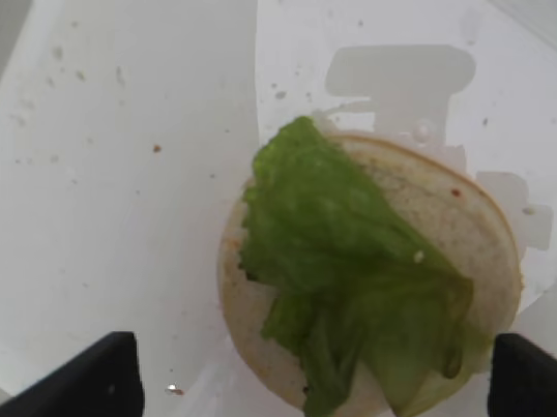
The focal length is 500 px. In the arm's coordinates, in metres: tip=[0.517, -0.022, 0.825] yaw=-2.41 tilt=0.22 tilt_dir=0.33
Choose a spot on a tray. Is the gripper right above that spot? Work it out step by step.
Tray: at (107, 154)
Where the gripper would land: (331, 330)
Gap right in the image ≈ -0.077 m
Gap up in the image ≈ 0.043 m
Image right, in the arm's axes = (cos(yaw), sin(yaw)) = (cos(-2.41), sin(-2.41)) = (-0.744, -0.668)
Image up, in the arm's axes = (-sin(yaw), cos(yaw)) = (0.668, -0.744)
Move = gap right × image right + gap up × image up = -0.077 × (-0.744, -0.668) + 0.043 × (0.668, -0.744) = (0.086, 0.019) m
New position = tip + move = (0.517, -0.022) + (0.086, 0.019) = (0.603, -0.003) m
Distance to move = √(0.086² + 0.019²) = 0.088 m
Lined up (within 0.02 m)? 0.088 ≥ 0.02, so no
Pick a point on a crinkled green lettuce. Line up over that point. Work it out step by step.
Crinkled green lettuce: at (344, 279)
Where the gripper would land: (331, 330)
Gap right in the image ≈ 0.003 m
Gap up in the image ≈ 0.016 m
Image right, in the arm's axes = (cos(yaw), sin(yaw)) = (cos(-2.41), sin(-2.41)) = (-0.744, -0.668)
Image up, in the arm's axes = (-sin(yaw), cos(yaw)) = (0.668, -0.744)
Move = gap right × image right + gap up × image up = 0.003 × (-0.744, -0.668) + 0.016 × (0.668, -0.744) = (0.008, -0.014) m
New position = tip + move = (0.517, -0.022) + (0.008, -0.014) = (0.525, -0.036) m
Distance to move = √(0.008² + (-0.014)²) = 0.016 m
Lined up to begin with (within 0.02 m)? 0.016 < 0.02, so yes
